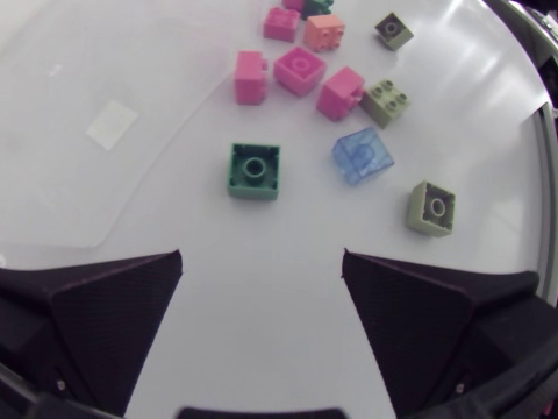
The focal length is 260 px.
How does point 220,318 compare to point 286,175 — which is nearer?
point 220,318

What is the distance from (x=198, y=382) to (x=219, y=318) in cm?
5.1

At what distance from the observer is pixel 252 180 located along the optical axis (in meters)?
0.165

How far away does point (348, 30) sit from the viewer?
0.234 m

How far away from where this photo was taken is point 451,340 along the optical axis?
45 millimetres

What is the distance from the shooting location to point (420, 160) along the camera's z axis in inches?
7.78

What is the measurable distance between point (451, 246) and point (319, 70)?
177 mm

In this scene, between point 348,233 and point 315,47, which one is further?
point 315,47

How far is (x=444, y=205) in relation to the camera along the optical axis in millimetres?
167

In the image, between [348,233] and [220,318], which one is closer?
[220,318]

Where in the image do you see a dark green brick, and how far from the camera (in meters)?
(252, 171), 0.171 meters

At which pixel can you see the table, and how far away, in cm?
[262,348], 15.4 cm

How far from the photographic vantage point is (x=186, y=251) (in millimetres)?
165

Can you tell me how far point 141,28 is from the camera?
8.52 inches

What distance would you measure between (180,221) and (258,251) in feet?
0.185

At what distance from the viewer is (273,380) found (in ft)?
0.489

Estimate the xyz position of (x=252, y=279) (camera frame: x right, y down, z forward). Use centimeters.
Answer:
(-1.6, 4.5, 16.5)

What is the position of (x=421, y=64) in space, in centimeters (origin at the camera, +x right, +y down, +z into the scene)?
(16.3, -15.7, 23.1)
